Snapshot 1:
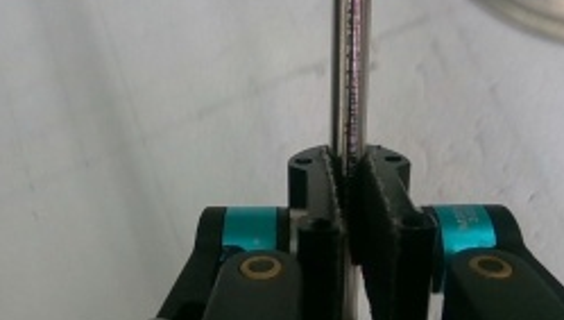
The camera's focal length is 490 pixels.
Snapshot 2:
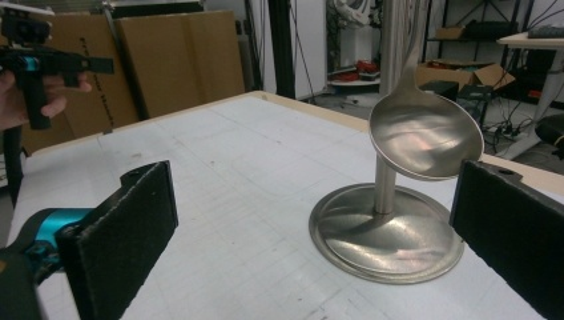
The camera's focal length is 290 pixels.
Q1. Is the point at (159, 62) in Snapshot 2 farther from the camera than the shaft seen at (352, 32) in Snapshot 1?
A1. yes

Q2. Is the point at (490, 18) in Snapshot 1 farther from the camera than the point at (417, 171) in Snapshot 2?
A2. no

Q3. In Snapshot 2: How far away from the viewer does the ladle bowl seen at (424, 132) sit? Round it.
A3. around 23cm

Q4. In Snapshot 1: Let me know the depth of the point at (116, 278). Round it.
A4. around 18cm

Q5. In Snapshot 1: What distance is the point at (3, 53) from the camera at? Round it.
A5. around 21cm

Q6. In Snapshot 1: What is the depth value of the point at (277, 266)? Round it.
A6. around 7cm

